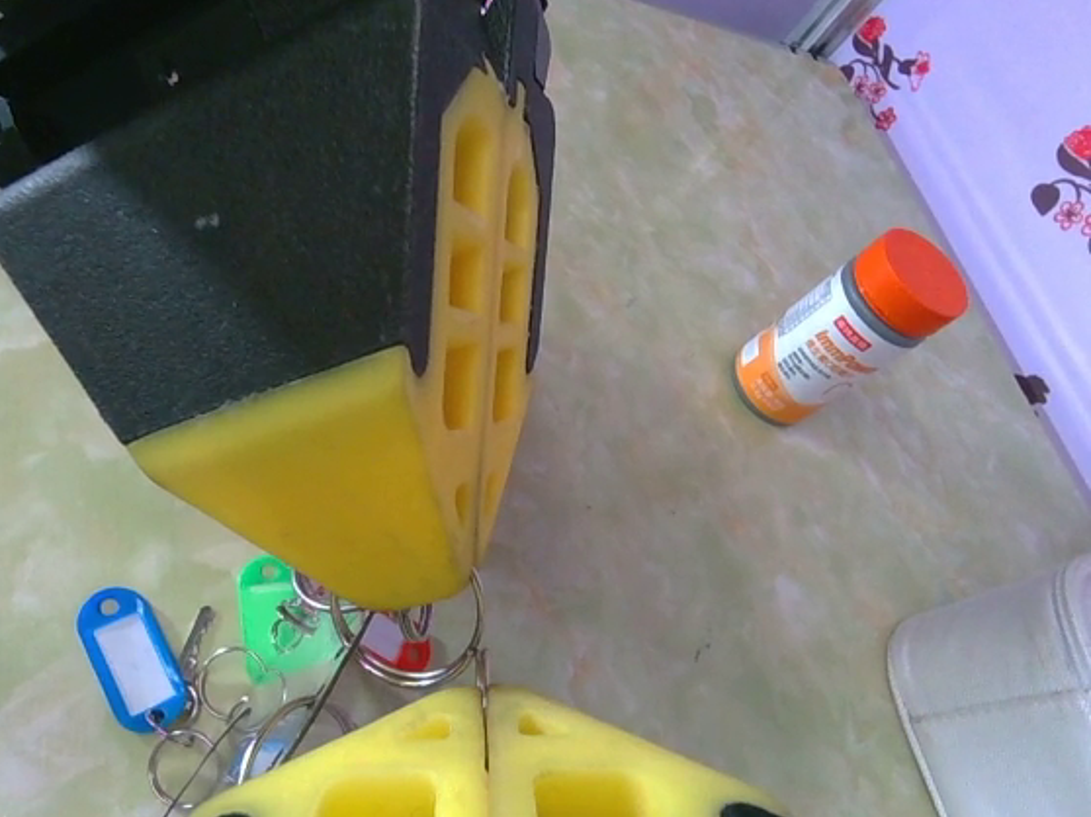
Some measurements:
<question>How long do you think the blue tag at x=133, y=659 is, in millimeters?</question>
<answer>46</answer>
